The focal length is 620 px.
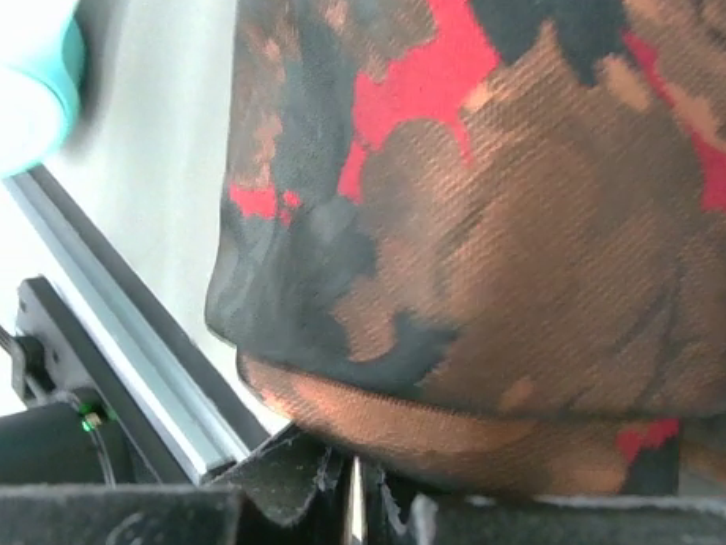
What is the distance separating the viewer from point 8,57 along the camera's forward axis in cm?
20.0

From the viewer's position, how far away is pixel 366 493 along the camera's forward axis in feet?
0.27

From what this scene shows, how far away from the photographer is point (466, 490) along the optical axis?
0.241 feet

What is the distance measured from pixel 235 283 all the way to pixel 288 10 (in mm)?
38

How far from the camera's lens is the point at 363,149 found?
0.07 metres

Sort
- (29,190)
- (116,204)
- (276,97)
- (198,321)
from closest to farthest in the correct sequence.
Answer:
1. (276,97)
2. (198,321)
3. (116,204)
4. (29,190)

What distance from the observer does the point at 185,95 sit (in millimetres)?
196

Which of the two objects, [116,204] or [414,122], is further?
[116,204]

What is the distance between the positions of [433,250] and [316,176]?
0.063ft

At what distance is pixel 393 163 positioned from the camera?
6.7cm

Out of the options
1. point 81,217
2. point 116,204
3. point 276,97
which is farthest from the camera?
point 81,217

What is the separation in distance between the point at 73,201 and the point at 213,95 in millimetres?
124

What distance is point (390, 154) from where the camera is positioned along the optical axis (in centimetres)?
6.7

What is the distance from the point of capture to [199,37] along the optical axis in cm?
18.7

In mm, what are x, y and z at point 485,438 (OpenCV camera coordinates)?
(14, 19, 70)

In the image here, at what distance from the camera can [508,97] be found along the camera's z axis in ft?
0.20

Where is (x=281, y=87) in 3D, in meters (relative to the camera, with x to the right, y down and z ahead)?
(-0.010, -0.024, 0.081)

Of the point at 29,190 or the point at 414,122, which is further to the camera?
the point at 29,190

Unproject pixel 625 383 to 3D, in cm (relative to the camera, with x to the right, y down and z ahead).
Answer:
(3.1, 1.3, 7.0)

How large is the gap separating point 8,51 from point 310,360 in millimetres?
180

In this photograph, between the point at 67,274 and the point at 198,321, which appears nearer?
the point at 198,321

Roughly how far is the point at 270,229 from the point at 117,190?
0.17 metres
